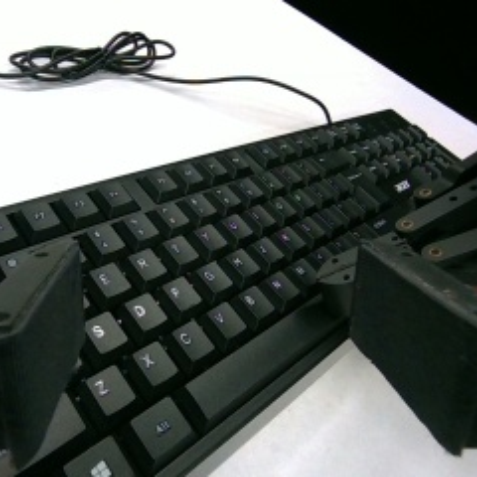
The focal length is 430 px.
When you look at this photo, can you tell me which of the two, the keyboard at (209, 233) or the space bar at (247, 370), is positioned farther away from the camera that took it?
keyboard
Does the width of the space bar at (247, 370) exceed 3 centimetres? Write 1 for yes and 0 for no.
0
